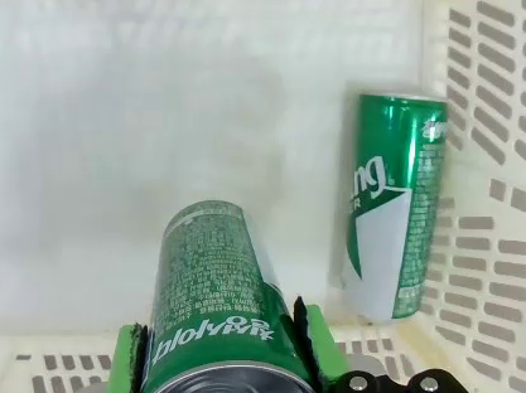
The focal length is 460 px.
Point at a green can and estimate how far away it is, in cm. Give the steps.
Pixel: (216, 287)
Opposite edges: (149, 339), (301, 352)
Size in pixels = √((301 - 149)² + (352 - 339)²) = 153 px
True size ≈ 4.5 cm
Distance from the camera = focal length × true size / size in pixels = 460 × 4.5 / 153 = 13.5 cm
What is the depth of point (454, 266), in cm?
23.4
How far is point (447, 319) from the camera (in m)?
0.240
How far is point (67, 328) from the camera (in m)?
0.288
